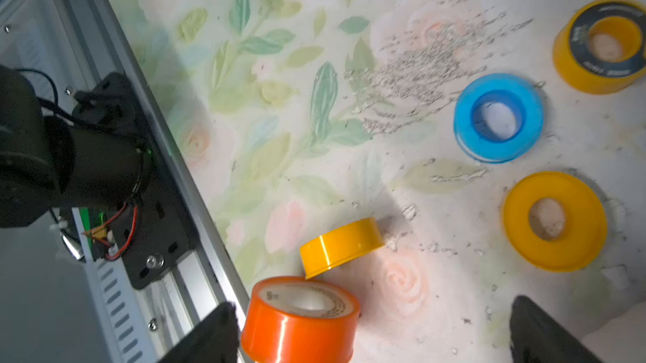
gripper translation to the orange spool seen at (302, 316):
Left: 1.4 inches, then down: 2.6 inches, then forward: 1.7 inches
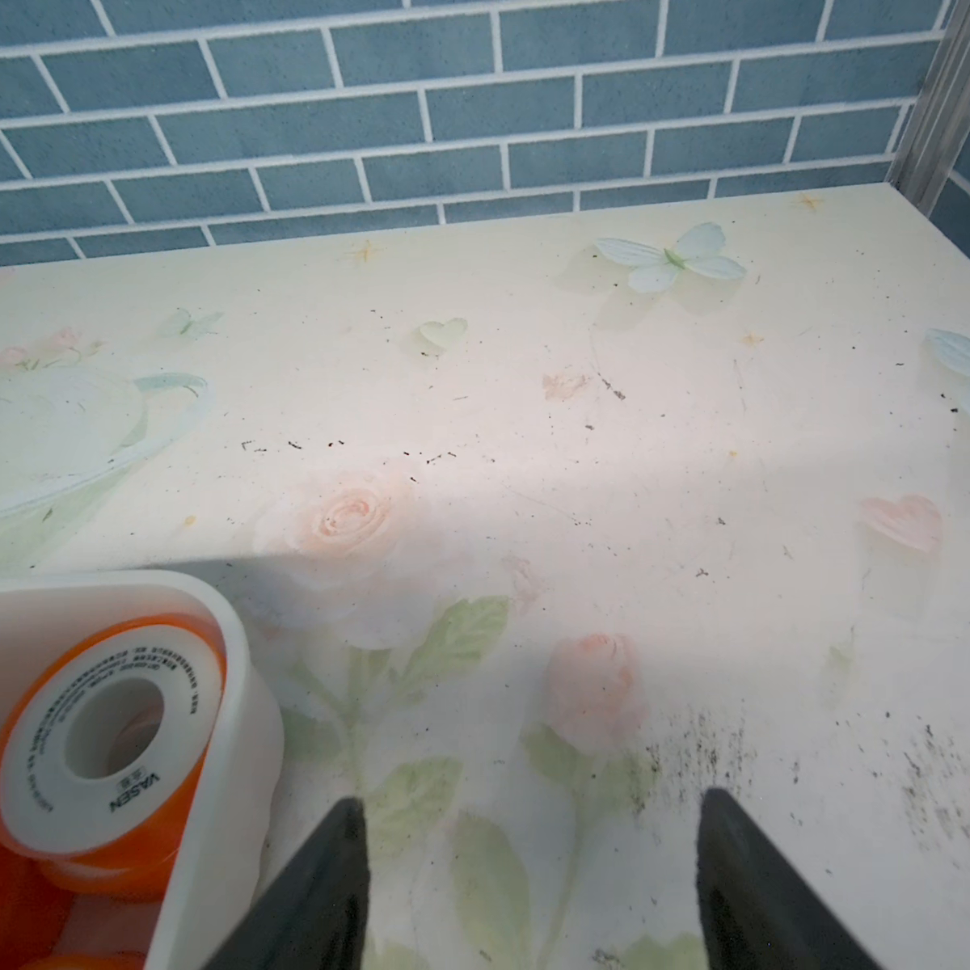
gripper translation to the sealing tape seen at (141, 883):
Left: 4.9 inches, then down: 3.7 inches, then forward: 1.7 inches
